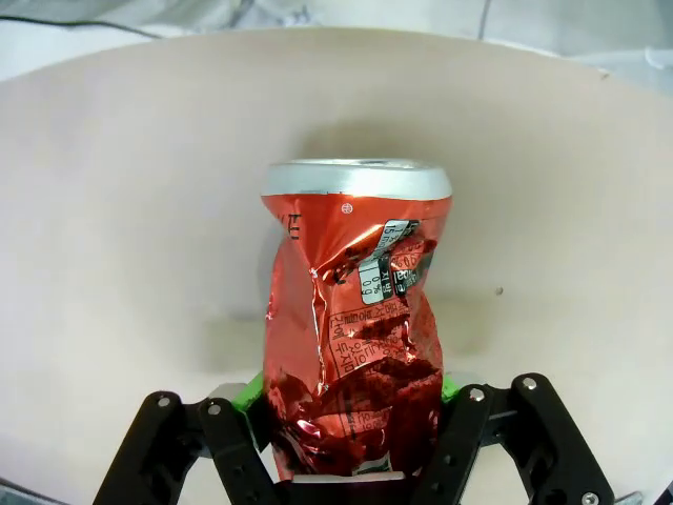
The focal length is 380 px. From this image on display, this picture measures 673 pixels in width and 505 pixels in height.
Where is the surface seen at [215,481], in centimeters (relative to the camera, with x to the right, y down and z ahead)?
(-6.9, 12.6, 18.5)

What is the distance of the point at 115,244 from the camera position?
0.133m

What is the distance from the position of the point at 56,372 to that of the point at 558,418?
0.222m

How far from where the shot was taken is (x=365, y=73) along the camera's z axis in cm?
11.5

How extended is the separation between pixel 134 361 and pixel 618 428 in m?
0.287

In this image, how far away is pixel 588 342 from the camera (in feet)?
0.514

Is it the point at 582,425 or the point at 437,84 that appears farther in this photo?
the point at 582,425

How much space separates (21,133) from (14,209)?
3.5 cm

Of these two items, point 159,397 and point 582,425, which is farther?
point 582,425

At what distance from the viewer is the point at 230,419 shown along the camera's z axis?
0.099 metres

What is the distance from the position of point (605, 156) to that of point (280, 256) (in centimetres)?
13.2

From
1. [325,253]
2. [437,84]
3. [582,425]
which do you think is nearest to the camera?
[325,253]

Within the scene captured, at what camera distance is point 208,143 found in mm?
121

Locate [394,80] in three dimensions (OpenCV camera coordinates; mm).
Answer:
(19, -59, 116)

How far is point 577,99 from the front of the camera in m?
0.117

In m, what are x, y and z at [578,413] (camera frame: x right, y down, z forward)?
(0.137, 0.088, 0.175)

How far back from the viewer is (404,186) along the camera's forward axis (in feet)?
0.302

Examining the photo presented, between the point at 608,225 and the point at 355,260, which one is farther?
the point at 608,225

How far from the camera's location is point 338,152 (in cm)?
12.4

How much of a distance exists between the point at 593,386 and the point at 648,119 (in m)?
0.139

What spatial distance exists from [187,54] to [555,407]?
16.1 cm

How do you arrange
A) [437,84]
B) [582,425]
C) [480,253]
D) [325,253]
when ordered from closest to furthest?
[325,253] → [437,84] → [480,253] → [582,425]

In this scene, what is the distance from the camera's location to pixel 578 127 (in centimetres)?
12.1
